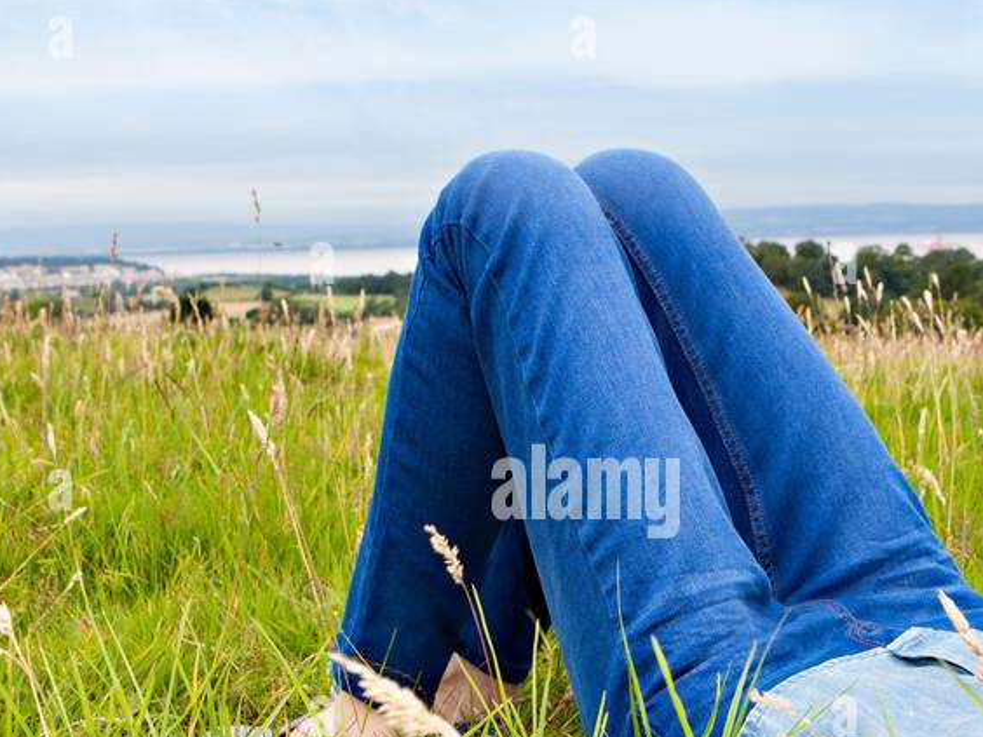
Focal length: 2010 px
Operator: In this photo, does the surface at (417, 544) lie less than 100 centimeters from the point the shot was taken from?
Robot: no
